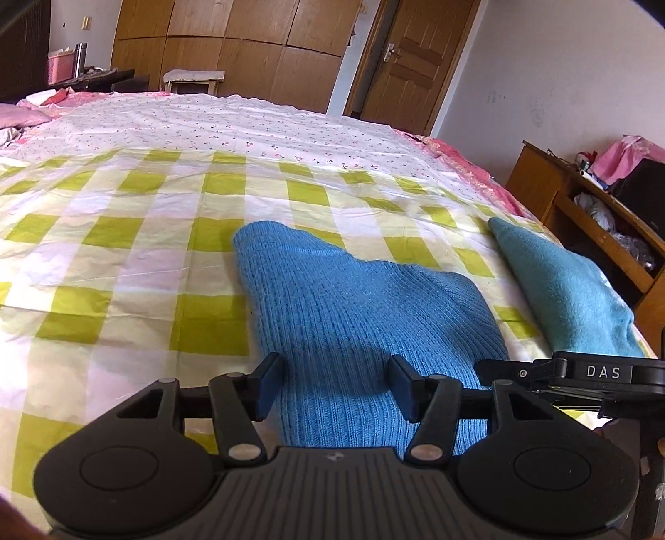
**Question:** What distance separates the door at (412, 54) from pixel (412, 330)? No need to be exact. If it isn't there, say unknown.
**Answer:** about 2.89 m

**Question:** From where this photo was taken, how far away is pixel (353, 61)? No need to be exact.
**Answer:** about 2.17 m

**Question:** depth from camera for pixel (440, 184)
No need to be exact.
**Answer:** about 0.65 m

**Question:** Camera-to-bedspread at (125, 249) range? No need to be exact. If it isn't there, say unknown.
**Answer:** about 0.24 m

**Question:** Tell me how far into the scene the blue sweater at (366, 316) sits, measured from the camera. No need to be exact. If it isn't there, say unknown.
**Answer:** about 0.19 m

